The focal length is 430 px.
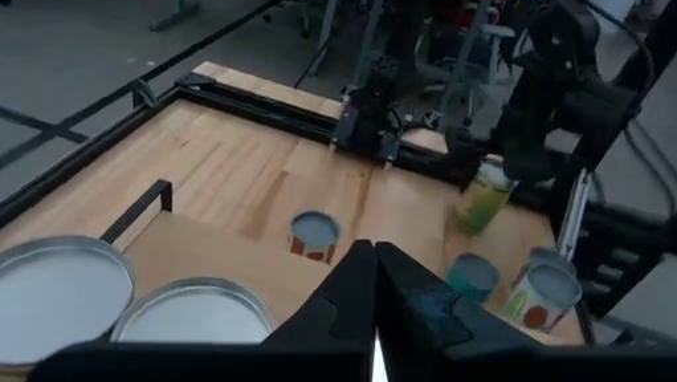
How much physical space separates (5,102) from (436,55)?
257.9 cm

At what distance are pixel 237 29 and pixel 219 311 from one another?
12.306 ft

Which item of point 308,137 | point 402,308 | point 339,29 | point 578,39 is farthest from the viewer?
point 339,29

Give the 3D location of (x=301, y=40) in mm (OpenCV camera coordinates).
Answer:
(-318, -1290, 3681)

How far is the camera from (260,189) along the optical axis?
66.3 centimetres

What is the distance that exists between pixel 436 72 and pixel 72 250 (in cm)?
299.1

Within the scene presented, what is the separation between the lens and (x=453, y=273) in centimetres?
57.7

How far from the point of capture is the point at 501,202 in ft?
2.110

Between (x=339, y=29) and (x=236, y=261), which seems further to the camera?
(x=339, y=29)

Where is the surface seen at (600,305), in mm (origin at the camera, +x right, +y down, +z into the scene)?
(535, 234, 862)

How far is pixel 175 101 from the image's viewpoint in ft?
2.652

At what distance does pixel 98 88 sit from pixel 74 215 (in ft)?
7.656

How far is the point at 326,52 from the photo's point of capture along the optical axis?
137.93 inches

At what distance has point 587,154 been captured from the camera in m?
0.711

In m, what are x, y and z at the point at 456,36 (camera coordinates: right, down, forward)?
(0.794, -1.038, 2.870)

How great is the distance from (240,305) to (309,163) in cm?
56.6

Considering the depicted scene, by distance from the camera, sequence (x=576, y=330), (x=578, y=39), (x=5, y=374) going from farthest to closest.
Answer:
(x=576, y=330) > (x=578, y=39) > (x=5, y=374)

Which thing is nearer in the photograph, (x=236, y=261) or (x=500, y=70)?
(x=236, y=261)

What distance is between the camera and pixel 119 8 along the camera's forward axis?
3517mm

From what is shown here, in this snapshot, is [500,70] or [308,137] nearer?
[308,137]

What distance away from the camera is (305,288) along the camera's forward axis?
0.353m

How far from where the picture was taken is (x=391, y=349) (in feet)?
0.280

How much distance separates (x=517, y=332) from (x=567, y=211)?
0.757 metres
